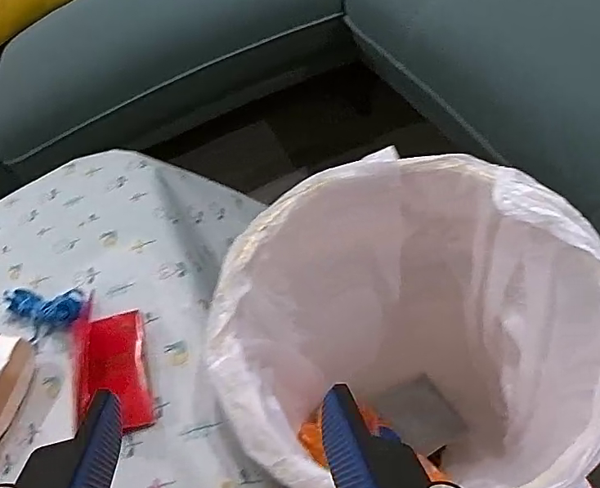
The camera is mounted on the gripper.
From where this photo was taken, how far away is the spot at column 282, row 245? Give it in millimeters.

345 mm or so.

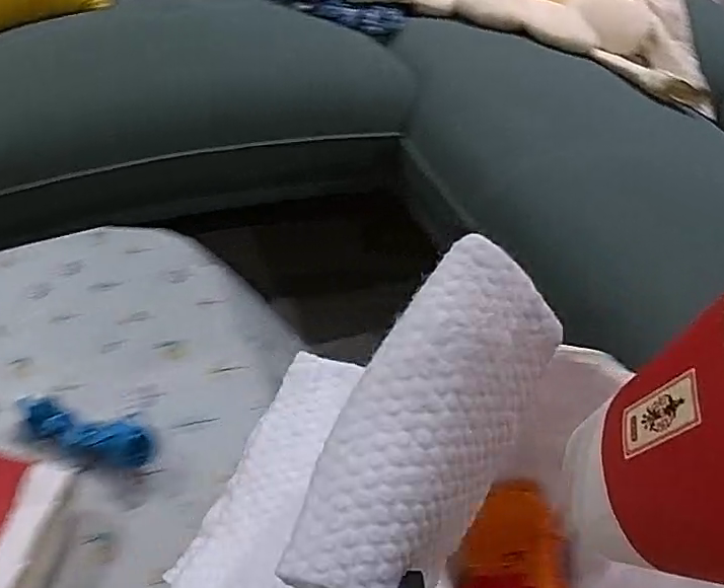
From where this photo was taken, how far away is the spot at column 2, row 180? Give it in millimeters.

699 mm or so.

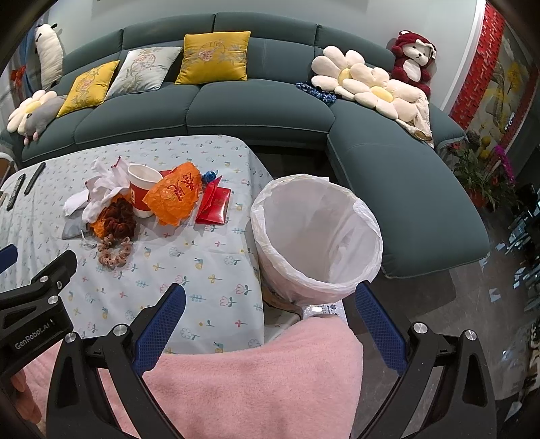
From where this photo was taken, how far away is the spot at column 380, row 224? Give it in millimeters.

568 mm or so.

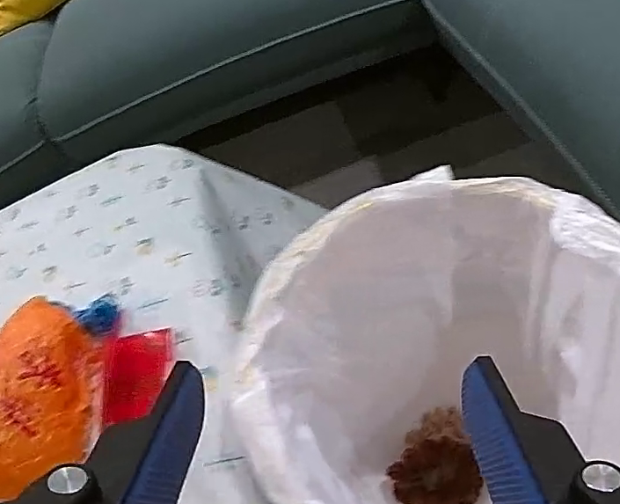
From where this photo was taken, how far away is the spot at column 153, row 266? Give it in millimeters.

405 mm or so.

